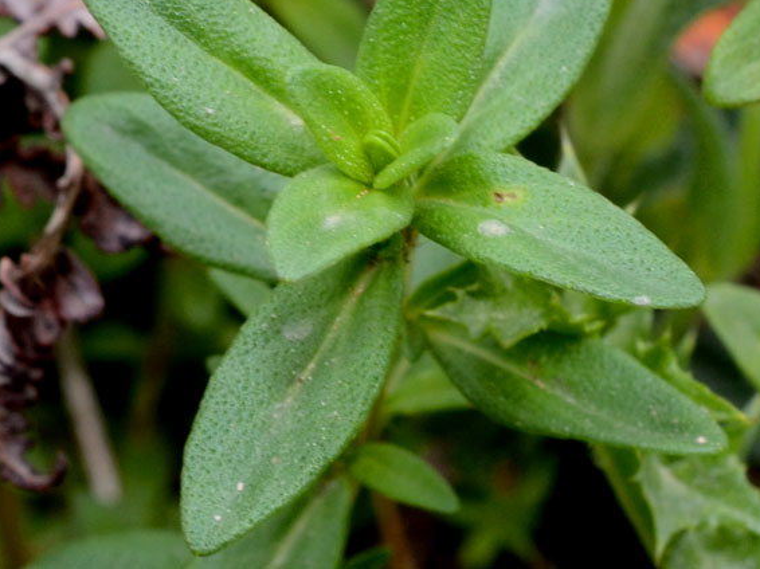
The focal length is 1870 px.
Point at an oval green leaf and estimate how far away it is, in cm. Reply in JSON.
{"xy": [572, 391], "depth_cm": 8.1}
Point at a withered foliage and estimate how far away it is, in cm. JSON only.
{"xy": [27, 353], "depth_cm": 8.9}
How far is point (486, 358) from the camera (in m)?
0.083
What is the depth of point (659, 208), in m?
0.129
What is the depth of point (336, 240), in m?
0.073
